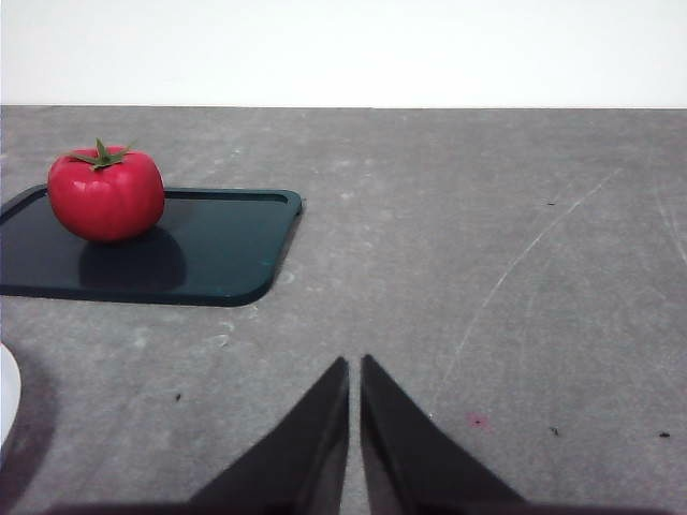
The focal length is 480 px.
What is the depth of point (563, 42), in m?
0.618
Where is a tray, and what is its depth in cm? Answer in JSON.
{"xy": [216, 252], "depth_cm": 37.3}
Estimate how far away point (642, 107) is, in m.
0.654
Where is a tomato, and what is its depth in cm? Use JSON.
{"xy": [105, 193], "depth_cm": 35.3}
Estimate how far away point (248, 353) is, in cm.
28.9
